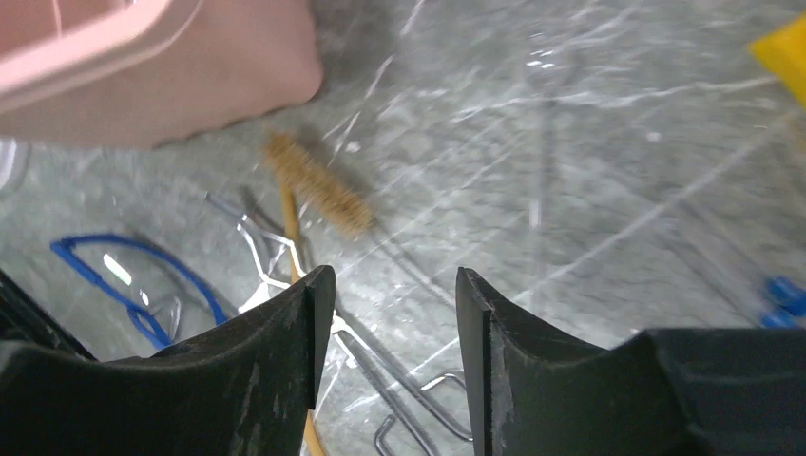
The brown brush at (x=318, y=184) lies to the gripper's left.
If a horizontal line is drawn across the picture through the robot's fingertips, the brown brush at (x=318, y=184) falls above it.
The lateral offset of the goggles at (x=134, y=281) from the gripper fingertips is 8.3 inches left.
